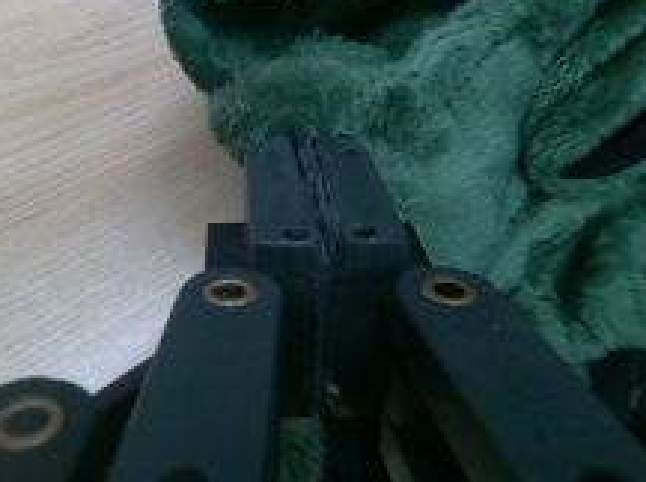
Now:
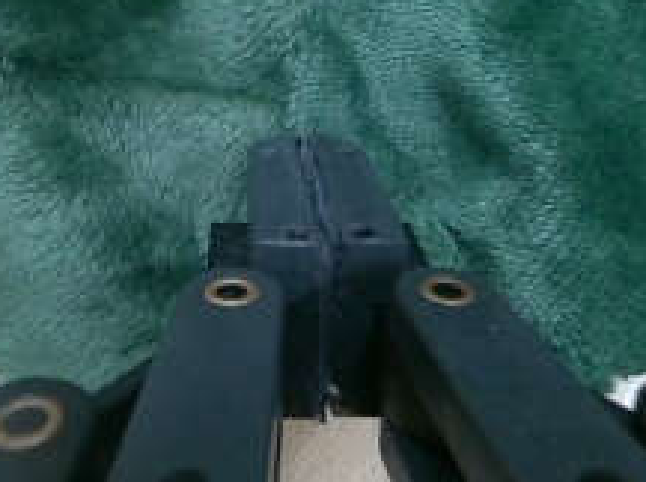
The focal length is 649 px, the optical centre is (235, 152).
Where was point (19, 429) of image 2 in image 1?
on the gripper
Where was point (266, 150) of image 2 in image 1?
moved
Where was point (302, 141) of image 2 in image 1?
moved
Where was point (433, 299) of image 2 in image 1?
on the gripper
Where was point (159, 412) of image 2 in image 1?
on the gripper
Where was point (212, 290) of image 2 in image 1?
on the gripper
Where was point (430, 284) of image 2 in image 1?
on the gripper
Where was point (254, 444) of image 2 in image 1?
on the gripper
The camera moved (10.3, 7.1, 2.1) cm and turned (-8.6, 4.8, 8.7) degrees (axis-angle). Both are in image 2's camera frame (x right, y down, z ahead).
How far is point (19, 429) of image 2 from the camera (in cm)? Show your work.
Same point in image 1: it moves with the camera, so can't triangulate
Estimated depth ≈ 5.7 cm
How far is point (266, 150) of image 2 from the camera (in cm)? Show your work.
Same point in image 1: it moved, so can't triangulate
Estimated depth ≈ 9.3 cm
